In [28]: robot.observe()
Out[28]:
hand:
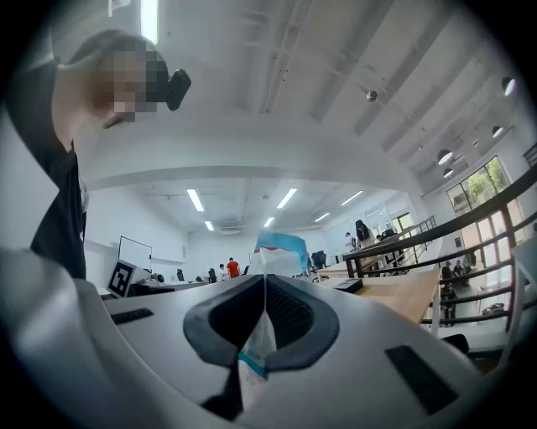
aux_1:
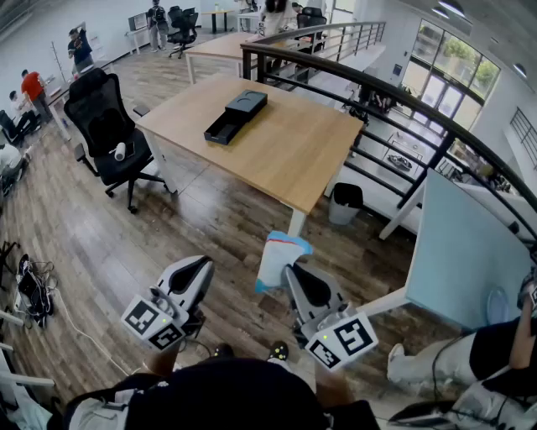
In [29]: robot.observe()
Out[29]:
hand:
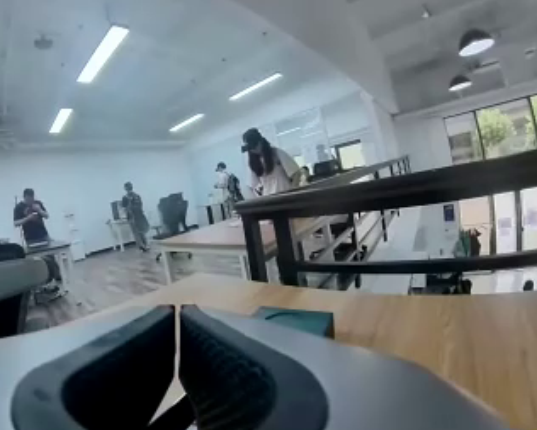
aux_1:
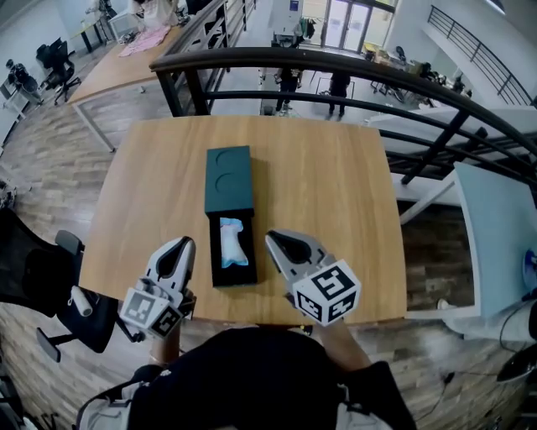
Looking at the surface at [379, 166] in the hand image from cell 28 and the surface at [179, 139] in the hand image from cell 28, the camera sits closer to the surface at [179, 139] in the hand image from cell 28.
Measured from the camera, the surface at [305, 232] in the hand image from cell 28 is 7.43 m away.
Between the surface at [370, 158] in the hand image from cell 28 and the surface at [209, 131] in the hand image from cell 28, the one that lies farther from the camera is the surface at [370, 158] in the hand image from cell 28.
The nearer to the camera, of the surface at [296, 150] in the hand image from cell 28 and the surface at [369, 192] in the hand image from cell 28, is the surface at [296, 150] in the hand image from cell 28.
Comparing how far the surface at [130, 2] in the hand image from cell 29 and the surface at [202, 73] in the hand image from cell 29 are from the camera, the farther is the surface at [202, 73] in the hand image from cell 29.
